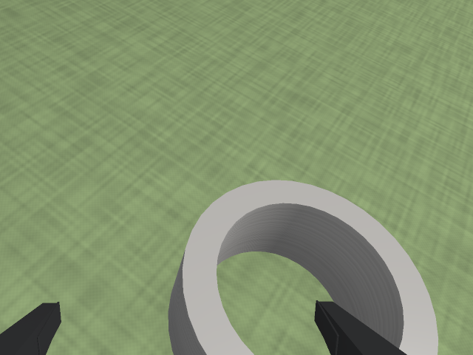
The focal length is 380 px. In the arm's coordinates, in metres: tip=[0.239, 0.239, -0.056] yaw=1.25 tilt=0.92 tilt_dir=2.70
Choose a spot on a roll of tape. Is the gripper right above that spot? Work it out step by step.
Roll of tape: at (313, 243)
Going straight down, the gripper lands at: (173, 342)
Gap right in the image: about 0.068 m
Gap up in the image: about 0.045 m
Image right, in the arm's axes = (cos(yaw), sin(yaw)) = (cos(1.25), sin(1.25)) = (0.315, 0.949)
Image up, in the arm's axes = (-sin(yaw), cos(yaw)) = (-0.949, 0.315)
Move = gap right * image right + gap up * image up = 0.068 * (0.315, 0.949) + 0.045 * (-0.949, 0.315) = (-0.021, 0.079) m
Target = tip + move = (0.239, 0.239) + (-0.021, 0.079) = (0.218, 0.318) m
Length of the move = sqrt((-0.021)^2 + 0.079^2) = 0.082 m
Lined up (within 0.02 m)? 0.082 >= 0.02, so no
